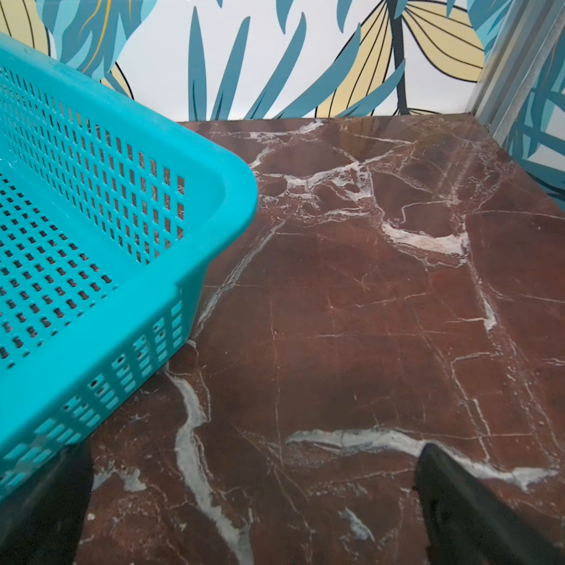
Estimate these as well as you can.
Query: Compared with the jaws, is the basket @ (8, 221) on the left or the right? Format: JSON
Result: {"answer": "left"}
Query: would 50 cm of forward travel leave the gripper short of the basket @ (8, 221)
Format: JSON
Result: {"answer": false}
